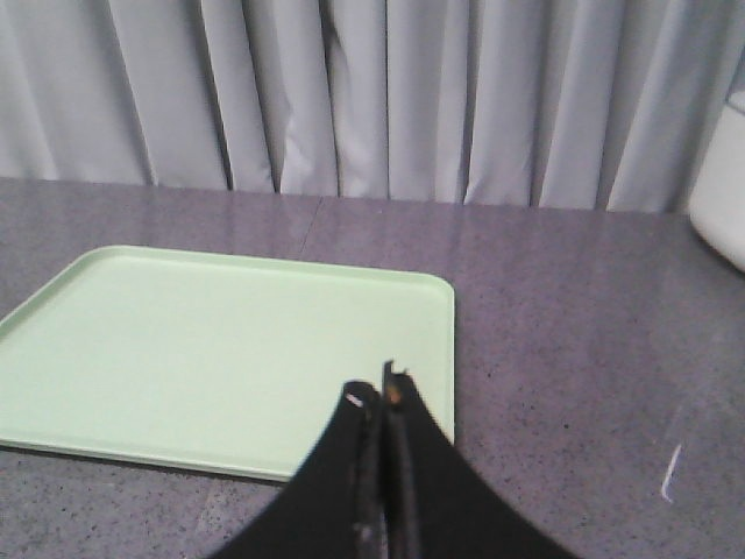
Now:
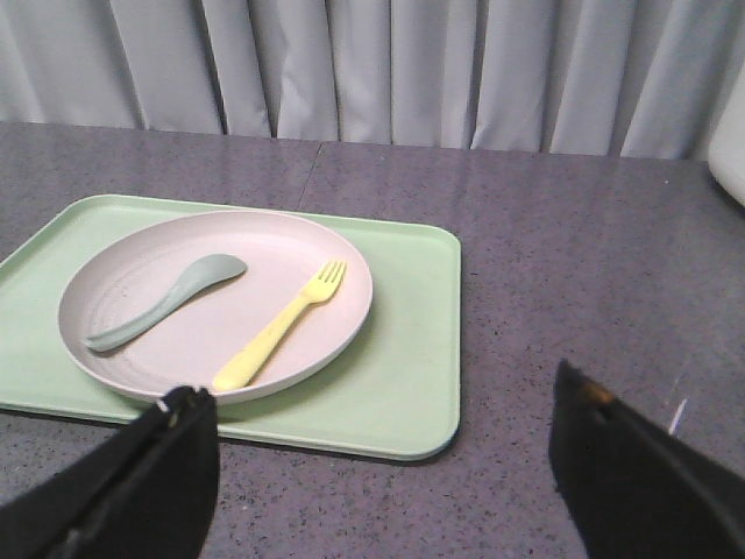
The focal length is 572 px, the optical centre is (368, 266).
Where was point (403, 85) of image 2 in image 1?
[399, 144]
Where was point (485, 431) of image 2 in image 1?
[479, 468]
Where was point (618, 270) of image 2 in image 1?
[606, 316]
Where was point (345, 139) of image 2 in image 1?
[344, 194]
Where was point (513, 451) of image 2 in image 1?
[507, 487]
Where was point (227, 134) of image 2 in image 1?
[232, 190]
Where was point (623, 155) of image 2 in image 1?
[609, 209]
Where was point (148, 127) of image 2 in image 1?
[157, 183]
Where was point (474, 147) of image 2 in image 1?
[467, 202]
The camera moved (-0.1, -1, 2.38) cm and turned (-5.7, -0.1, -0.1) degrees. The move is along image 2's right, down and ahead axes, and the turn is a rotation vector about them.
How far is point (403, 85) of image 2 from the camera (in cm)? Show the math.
Match in image 1: (399, 144)
Lens distortion: small
Without the rotation = (399, 144) rotated by (5.7, 0.1, 0.1) degrees = (401, 83)
Parallax in x = 401 - 403 = -2 px, too small to triangulate
Depth: about 71.4 cm
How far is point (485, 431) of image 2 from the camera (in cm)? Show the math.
Match in image 1: (479, 468)
Lens distortion: small
Without the rotation = (479, 468) rotated by (5.7, 0.1, 0.1) degrees = (476, 406)
Parallax in y = 406 - 431 = -25 px
Pixels from centre = 406 - 266 = 140 px
Depth = (focal length * move down - pixels from centre * move ahead) / parallax = (572 * (-1) - 140 * 2.38) / (-25) = (-572 - 333.2) / (-25) = -905.2 / (-25) = 36.2 cm
